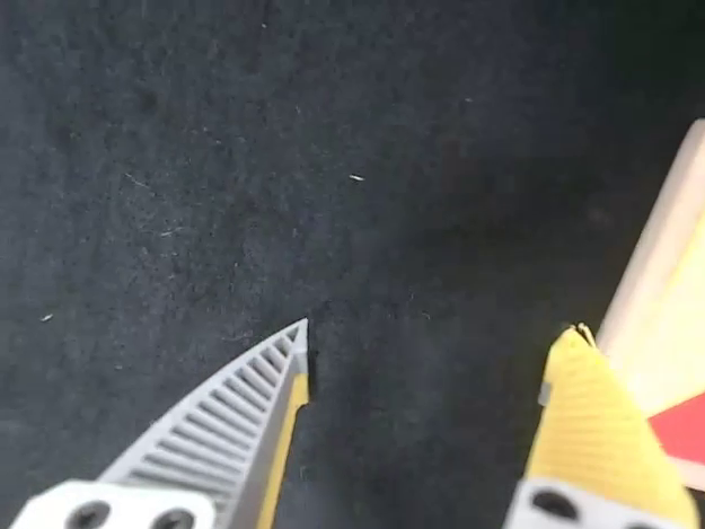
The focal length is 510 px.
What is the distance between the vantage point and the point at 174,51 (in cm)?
14.7

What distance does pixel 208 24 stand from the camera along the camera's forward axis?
0.475 ft

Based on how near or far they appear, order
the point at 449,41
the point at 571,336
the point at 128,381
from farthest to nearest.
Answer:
the point at 128,381
the point at 449,41
the point at 571,336

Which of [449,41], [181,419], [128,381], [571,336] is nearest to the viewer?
[181,419]

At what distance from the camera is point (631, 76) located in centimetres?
15.1

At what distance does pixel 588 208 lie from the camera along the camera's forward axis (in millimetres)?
163

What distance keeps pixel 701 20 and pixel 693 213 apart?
5.6 cm

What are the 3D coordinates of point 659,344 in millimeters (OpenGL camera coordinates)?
(102, -27, -174)

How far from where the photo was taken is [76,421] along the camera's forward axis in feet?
0.598

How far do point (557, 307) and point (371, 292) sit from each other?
0.062 metres

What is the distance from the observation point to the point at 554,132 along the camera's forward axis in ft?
0.510

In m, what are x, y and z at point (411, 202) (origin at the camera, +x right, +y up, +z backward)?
(0.018, 0.019, -0.161)

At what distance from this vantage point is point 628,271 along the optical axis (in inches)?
6.59

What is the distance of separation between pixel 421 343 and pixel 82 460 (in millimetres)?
131

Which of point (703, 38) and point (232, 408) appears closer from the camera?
point (232, 408)

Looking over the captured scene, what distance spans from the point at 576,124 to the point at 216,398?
0.128m

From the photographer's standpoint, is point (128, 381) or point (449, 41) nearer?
point (449, 41)

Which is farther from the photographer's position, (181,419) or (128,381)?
(128,381)

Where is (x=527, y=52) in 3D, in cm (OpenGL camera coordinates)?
(5.0, 6.1, -14.9)

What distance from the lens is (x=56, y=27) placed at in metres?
0.145

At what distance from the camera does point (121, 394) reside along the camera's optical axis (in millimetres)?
179

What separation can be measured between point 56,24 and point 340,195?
0.095m

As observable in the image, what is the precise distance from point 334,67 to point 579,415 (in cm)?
11.1
